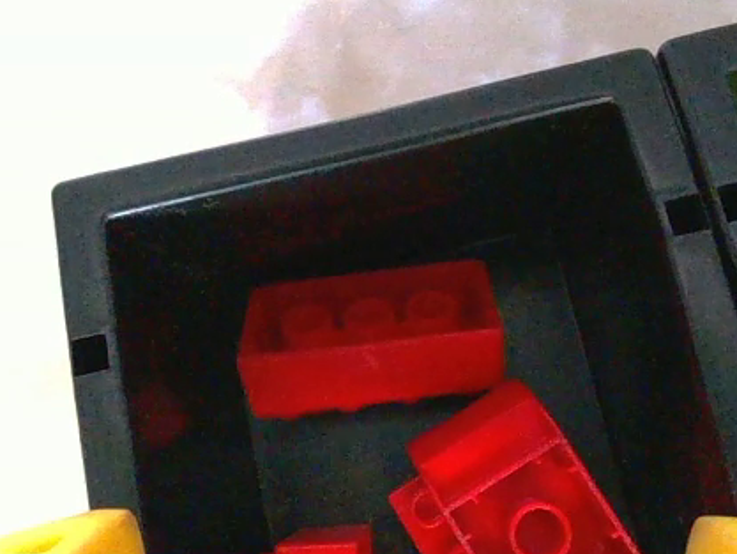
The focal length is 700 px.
The real-world distance between point [209, 195] and point [513, 457] is approximately 3 inches.
The depth of point [513, 457] is 6 inches.
The camera is separated from point [601, 39] by 9 inches.
Along the camera's viewing axis, point [172, 434] is 6 inches out.
The straight-line distance between point [598, 415] and point [172, 434] is 4 inches.
